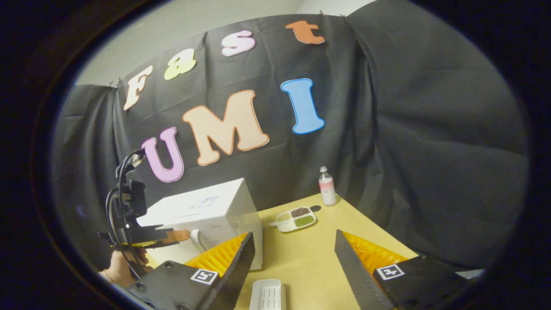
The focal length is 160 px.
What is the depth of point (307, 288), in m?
0.286
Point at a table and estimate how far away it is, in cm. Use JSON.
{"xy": [311, 278], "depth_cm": 31.7}
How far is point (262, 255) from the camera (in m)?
0.439
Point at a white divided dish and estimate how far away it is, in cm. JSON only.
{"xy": [296, 219], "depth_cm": 62.6}
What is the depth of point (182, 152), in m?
0.669
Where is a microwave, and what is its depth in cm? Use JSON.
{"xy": [206, 211], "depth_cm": 33.7}
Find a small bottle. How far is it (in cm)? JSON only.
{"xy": [327, 186], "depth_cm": 64.8}
